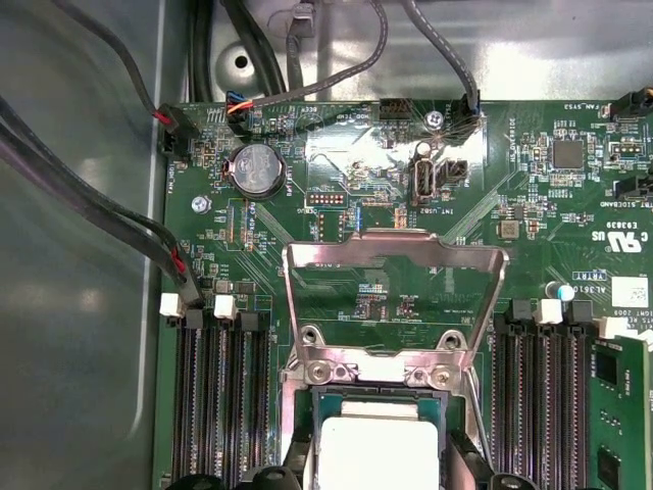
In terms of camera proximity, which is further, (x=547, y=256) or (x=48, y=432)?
(x=547, y=256)

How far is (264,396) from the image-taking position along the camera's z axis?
0.519ft

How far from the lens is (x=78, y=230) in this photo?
0.12 meters

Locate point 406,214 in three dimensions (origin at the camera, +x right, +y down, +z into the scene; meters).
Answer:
(0.032, -0.014, 0.161)

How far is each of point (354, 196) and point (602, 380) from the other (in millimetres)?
110

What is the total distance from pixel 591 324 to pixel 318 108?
0.13 metres

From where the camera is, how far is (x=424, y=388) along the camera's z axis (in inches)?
5.96

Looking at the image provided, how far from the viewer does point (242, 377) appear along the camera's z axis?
160mm

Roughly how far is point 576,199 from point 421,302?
0.07 meters

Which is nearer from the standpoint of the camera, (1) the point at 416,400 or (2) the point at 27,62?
(2) the point at 27,62

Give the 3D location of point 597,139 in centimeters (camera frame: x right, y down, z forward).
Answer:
(10.6, -4.3, 15.7)

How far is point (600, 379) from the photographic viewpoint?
5.52 inches

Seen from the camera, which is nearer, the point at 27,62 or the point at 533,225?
the point at 27,62

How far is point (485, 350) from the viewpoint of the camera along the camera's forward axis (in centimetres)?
15.4

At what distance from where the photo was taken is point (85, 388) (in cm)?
12.7

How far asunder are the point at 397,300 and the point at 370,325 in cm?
1.4

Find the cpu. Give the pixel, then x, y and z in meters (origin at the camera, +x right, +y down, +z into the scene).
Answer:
(381, 450), at (0.020, 0.073, 0.147)

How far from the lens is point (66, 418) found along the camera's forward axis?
0.12 metres
